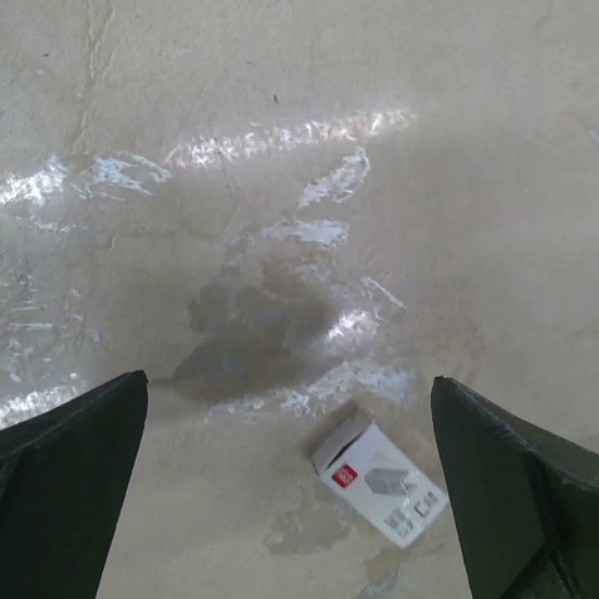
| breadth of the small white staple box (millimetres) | 29 |
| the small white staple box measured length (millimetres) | 58 |
